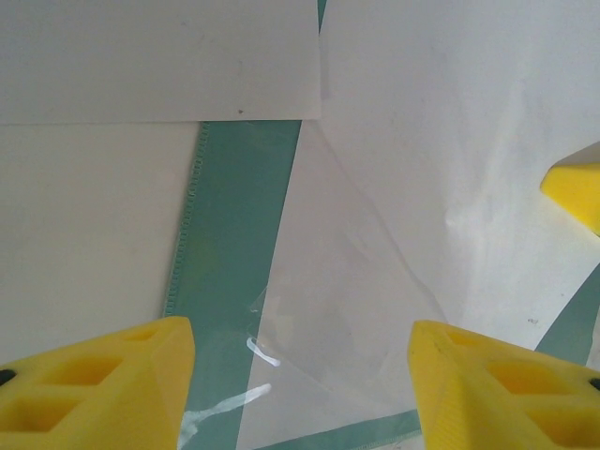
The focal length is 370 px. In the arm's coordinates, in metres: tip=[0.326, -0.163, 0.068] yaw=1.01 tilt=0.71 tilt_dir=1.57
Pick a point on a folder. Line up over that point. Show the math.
Folder: pixel (234, 216)
Where the gripper would land: (215, 280)
Gap right in the image ≈ 0.008 m
Gap up in the image ≈ 0.024 m
Image right, in the arm's axes = (cos(yaw), sin(yaw)) = (cos(1.01), sin(1.01)) = (0.532, 0.847)
Image up, in the arm's axes = (-sin(yaw), cos(yaw)) = (-0.847, 0.532)
Move = gap right × image right + gap up × image up = 0.008 × (0.532, 0.847) + 0.024 × (-0.847, 0.532) = (-0.016, 0.020) m
Goal = tip + move = (0.326, -0.163) + (-0.016, 0.020) = (0.310, -0.143) m
Length of the move = √((-0.016)² + 0.020²) = 0.026 m
Lined up to begin with (within 0.02 m)? 0.026 ≥ 0.02, so no
